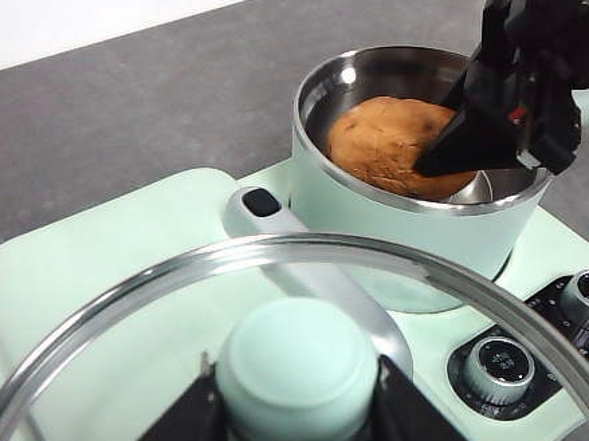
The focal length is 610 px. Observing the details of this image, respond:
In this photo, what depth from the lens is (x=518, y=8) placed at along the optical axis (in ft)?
1.043

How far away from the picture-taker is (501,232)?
33.7 centimetres

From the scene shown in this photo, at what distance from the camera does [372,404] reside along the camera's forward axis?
10.1 cm

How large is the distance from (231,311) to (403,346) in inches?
3.80

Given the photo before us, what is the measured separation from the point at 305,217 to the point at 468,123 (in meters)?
0.109

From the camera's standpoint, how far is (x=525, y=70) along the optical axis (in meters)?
0.314

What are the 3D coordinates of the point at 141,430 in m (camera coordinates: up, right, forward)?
(-0.096, -0.070, 0.277)

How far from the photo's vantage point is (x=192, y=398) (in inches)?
3.99

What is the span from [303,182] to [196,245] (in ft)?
0.240

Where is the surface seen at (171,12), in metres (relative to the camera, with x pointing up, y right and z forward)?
(0.234, -0.138, 0.693)

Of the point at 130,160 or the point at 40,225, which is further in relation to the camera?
the point at 130,160

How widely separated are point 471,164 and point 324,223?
0.089 meters

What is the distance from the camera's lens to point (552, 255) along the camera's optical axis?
403 mm

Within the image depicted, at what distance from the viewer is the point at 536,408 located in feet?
1.061

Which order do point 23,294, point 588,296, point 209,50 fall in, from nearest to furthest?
point 23,294
point 588,296
point 209,50

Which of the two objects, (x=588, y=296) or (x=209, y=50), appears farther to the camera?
(x=209, y=50)

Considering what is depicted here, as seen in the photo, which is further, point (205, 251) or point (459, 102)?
point (459, 102)

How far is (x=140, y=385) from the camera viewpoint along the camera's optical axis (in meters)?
0.293

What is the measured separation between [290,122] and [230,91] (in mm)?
76

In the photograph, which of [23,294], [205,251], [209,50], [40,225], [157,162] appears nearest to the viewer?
[205,251]

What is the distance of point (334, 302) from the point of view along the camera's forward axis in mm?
289

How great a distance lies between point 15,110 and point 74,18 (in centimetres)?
12.5

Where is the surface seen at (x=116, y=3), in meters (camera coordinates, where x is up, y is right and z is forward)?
(0.228, -0.187, 0.648)
